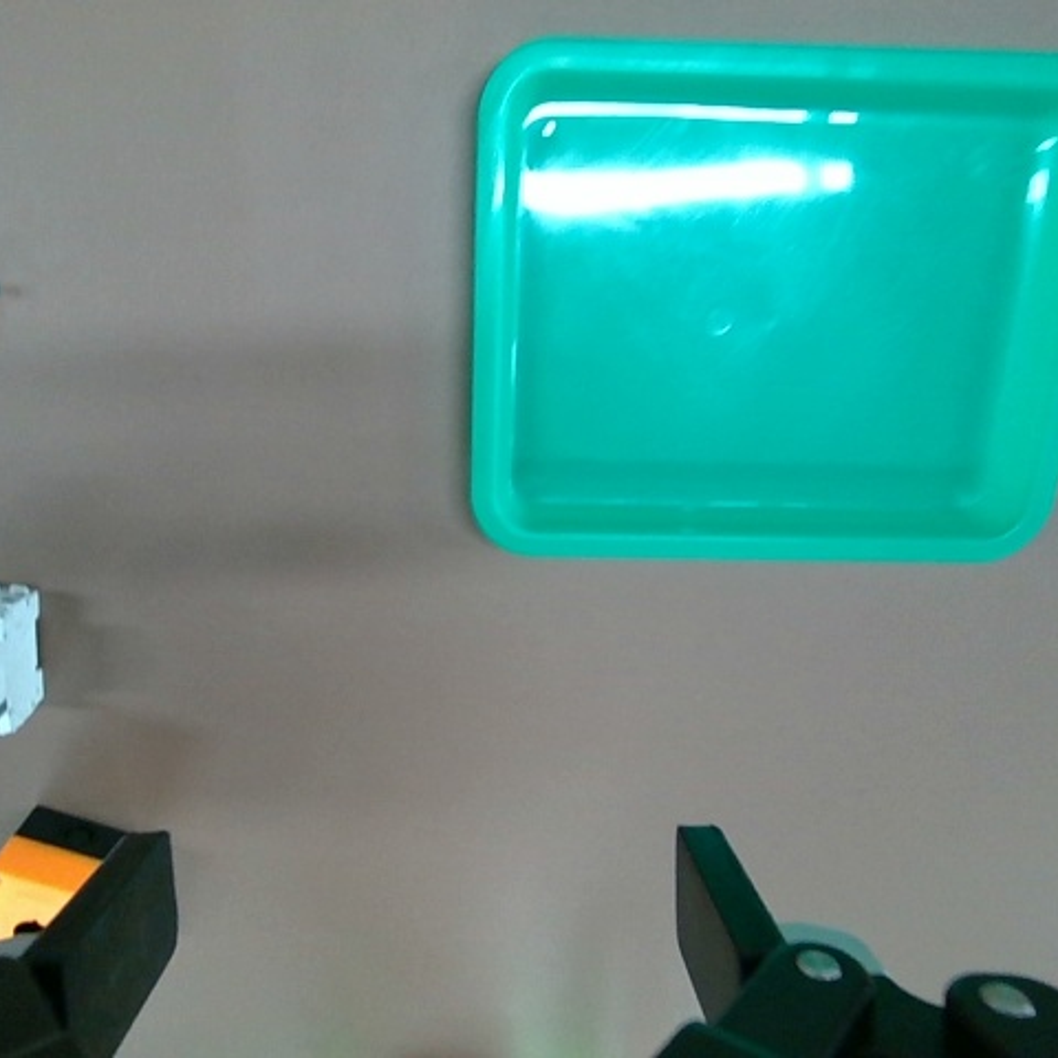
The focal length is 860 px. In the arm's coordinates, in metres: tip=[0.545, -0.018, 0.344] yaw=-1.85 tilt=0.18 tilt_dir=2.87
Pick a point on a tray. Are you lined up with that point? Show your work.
Tray: pixel (499, 331)
Where the gripper would land: (455, 464)
Gap right in the picture ≈ 0.025 m
Gap up in the picture ≈ 0.077 m
Picture right, in the arm's axes = (cos(yaw), sin(yaw)) = (cos(-1.85), sin(-1.85)) = (-0.276, -0.961)
Picture up, in the arm's axes = (-sin(yaw), cos(yaw)) = (0.961, -0.276)
Move = gap right · picture right + gap up · picture up = 0.025 · (-0.276, -0.961) + 0.077 · (0.961, -0.276) = (0.067, -0.045) m
Goal = tip + move = (0.545, -0.018) + (0.067, -0.045) = (0.612, -0.063) m
Distance to move = √(0.067² + (-0.045)²) = 0.081 m
Lined up (within 0.02 m)? 0.081 ≥ 0.02, so no
